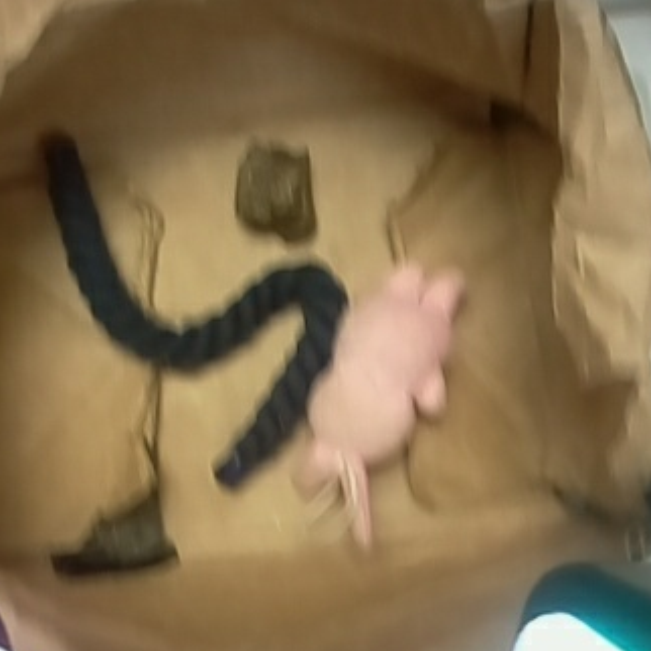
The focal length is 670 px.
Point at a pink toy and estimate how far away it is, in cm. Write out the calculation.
Position in the image: (383, 377)
Edge pixels: (338, 489), (431, 277)
Size in the image = √((431 - 338)² + (489 - 277)²) = 232 px
Actual size ≈ 8.5 cm
Depth = focal length × actual size / size in the image = 670 × 8.5 / 232 = 24.5 cm
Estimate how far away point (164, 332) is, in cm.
25.5
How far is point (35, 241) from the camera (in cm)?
27.4
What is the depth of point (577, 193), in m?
0.165
